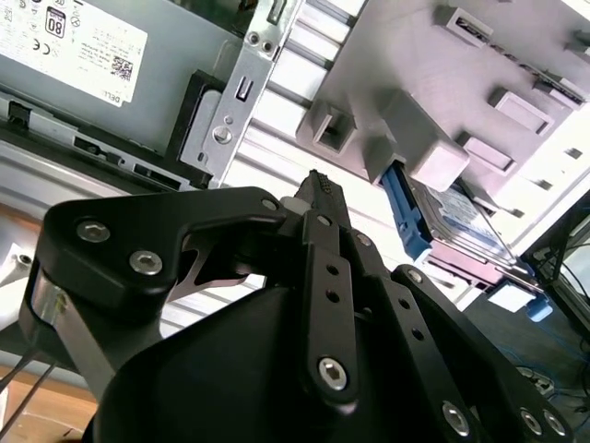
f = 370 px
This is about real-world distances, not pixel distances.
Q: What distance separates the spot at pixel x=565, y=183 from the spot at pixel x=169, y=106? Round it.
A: 0.40 meters
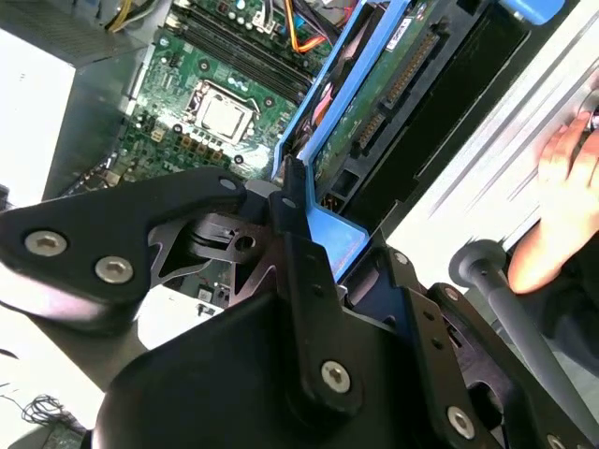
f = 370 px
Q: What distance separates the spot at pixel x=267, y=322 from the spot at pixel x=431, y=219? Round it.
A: 0.46 meters
